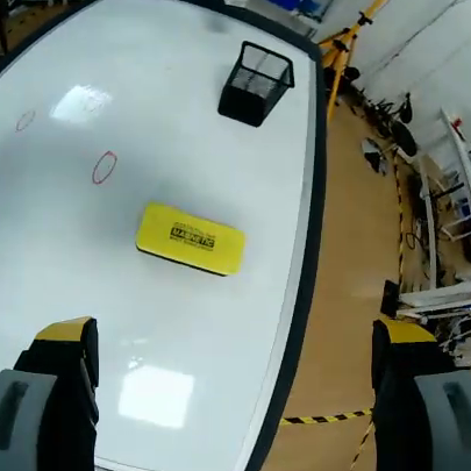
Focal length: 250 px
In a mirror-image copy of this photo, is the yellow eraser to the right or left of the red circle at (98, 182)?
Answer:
left
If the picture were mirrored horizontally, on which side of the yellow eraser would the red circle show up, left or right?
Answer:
right
